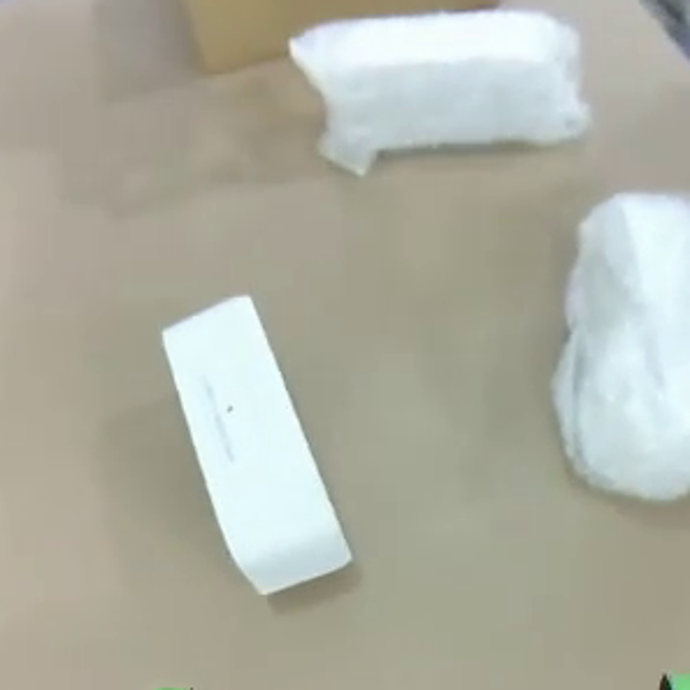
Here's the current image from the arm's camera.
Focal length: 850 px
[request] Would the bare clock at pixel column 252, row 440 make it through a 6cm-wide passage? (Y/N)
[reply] Y
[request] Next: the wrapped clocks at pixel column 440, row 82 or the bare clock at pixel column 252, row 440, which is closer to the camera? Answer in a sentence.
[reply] Of the wrapped clocks at pixel column 440, row 82 and the bare clock at pixel column 252, row 440, the one in front from the camera's view is the bare clock.
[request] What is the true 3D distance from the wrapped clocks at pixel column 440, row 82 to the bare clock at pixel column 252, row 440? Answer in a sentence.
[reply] The straight-line distance between the wrapped clocks at pixel column 440, row 82 and the bare clock at pixel column 252, row 440 is 26.5cm.
